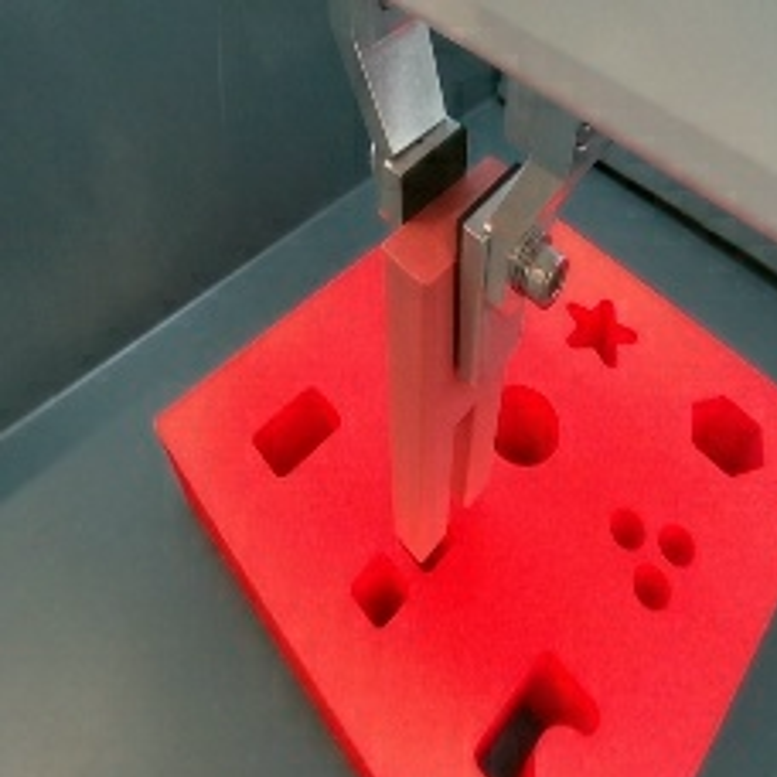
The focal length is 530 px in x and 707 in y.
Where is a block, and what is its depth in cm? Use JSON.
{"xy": [553, 686], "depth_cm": 20.3}
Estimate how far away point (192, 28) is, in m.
0.297
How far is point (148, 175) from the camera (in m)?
0.304
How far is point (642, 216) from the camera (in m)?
0.401
